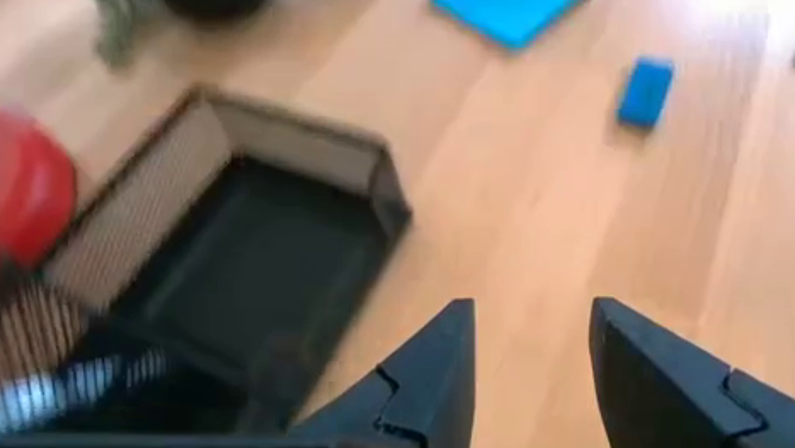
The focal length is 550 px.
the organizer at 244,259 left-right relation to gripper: Left
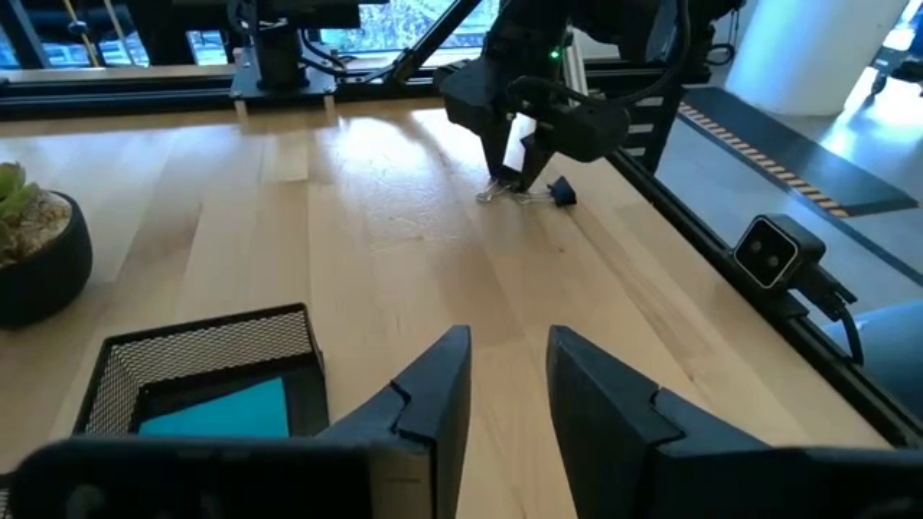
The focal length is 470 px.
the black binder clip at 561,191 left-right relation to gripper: Right
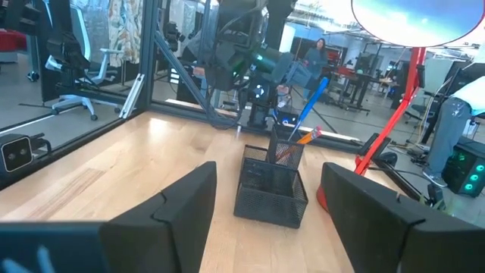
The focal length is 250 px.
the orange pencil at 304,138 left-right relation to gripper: Right
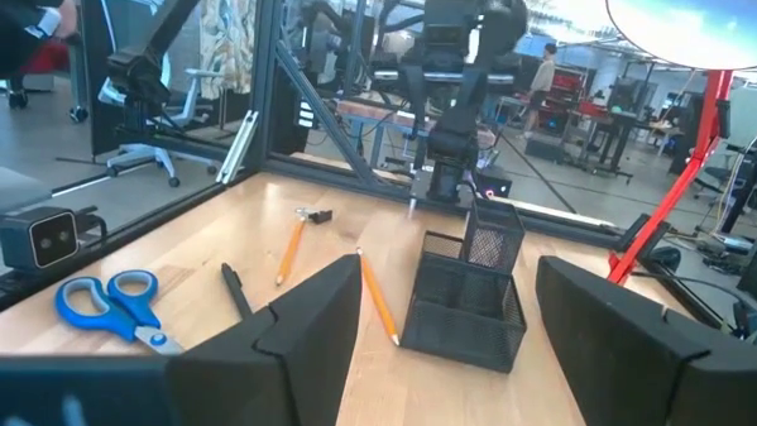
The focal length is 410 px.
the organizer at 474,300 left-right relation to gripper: Right
